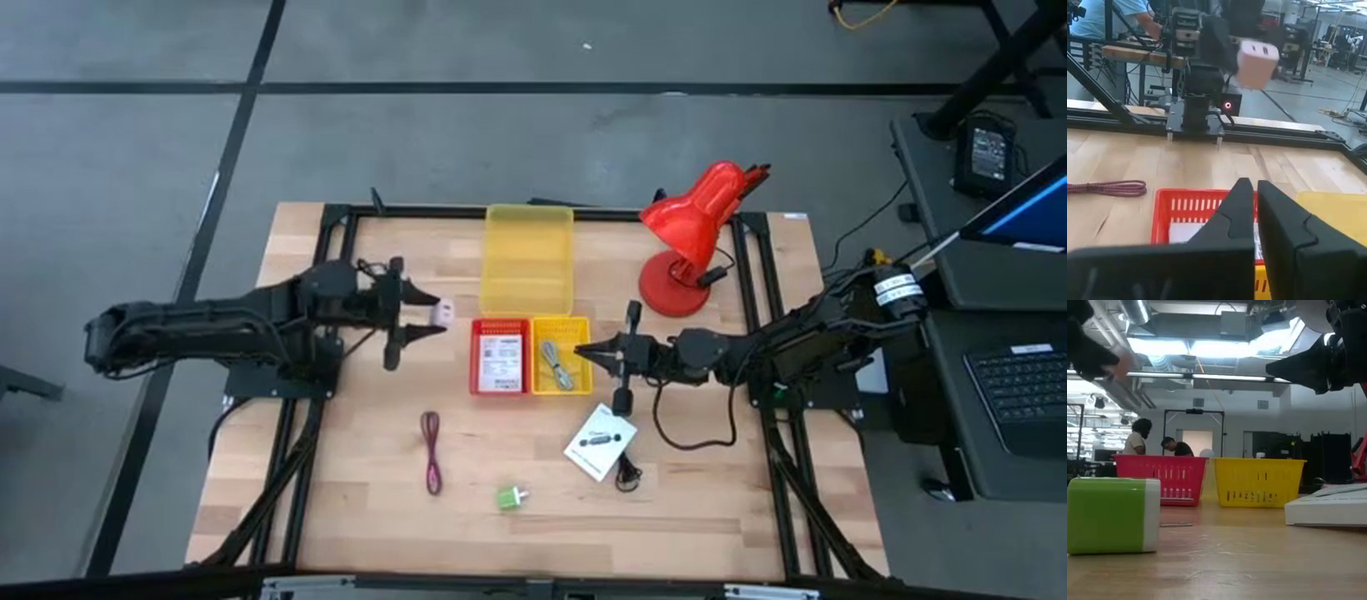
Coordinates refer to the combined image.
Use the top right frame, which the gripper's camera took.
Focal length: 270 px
[request] Find the depth of the cube at (1259, 64). Measure in inches. A rough figure will do. Tell me briefly.
[reply] Approximately 12 inches.
